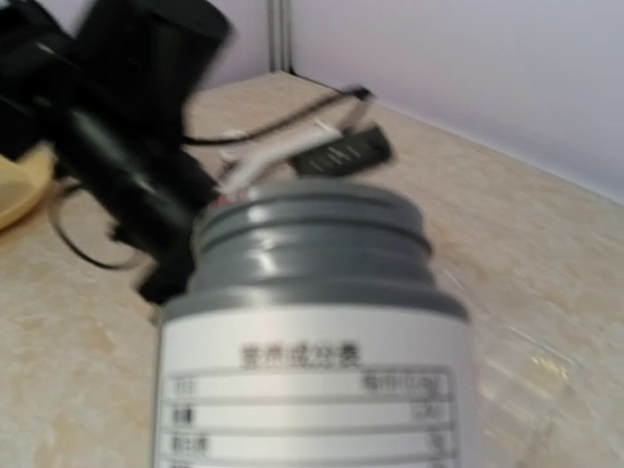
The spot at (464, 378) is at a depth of 6 cm.
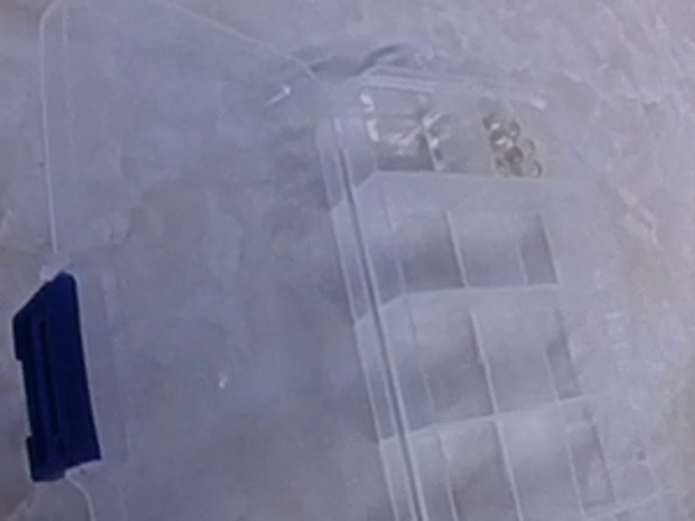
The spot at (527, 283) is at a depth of 20 cm.
